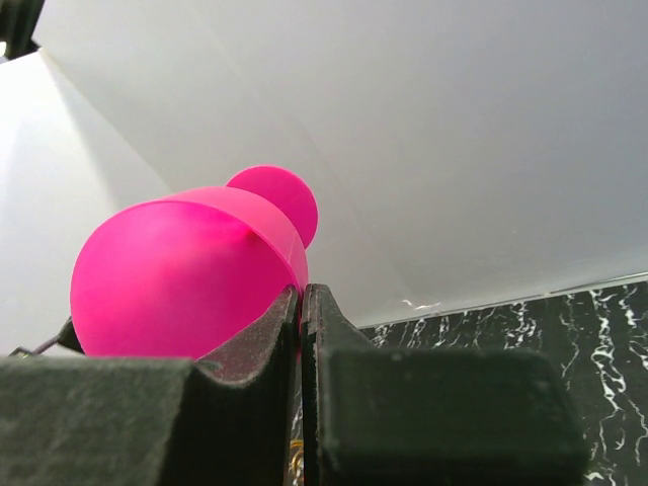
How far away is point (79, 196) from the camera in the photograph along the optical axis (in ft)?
2.76

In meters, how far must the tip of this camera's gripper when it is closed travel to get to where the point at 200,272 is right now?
0.05

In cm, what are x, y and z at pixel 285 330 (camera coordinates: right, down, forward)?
(-1.0, 2.0, 9.6)

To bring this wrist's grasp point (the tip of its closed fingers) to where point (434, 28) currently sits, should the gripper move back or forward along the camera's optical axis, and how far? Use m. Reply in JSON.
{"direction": "forward", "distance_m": 0.397}

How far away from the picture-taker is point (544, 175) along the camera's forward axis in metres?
0.60

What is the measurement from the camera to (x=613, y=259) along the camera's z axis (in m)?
0.63

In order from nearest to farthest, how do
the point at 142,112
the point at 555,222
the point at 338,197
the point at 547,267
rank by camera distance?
the point at 555,222
the point at 547,267
the point at 338,197
the point at 142,112

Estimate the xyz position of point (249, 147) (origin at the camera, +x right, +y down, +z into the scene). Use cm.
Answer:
(-15.6, -20.7, 82.7)

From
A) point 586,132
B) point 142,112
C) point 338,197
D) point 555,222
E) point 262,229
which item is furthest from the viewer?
point 142,112

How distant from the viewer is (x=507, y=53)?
525 millimetres

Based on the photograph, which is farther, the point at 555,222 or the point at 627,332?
the point at 555,222

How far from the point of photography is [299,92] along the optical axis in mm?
701

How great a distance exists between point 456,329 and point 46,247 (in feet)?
2.70

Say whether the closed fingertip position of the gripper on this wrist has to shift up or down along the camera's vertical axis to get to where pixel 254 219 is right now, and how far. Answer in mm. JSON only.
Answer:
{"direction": "up", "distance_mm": 26}

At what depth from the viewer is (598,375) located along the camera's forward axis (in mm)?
538

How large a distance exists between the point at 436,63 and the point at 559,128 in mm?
195

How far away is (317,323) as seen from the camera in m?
0.10

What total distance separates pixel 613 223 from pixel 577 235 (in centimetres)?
5.1

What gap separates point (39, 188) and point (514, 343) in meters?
0.95

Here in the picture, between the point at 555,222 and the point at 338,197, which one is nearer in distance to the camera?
the point at 555,222

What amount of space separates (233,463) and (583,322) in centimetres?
70.9

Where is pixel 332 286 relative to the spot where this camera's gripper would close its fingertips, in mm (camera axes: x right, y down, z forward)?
(28, 81, 843)

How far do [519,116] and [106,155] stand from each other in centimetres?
84.7

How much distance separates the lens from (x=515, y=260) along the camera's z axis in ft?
2.34

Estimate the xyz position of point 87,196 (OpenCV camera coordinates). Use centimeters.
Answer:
(-51.1, -10.8, 85.1)

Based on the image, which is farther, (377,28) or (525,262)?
(525,262)

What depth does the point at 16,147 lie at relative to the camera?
784 mm
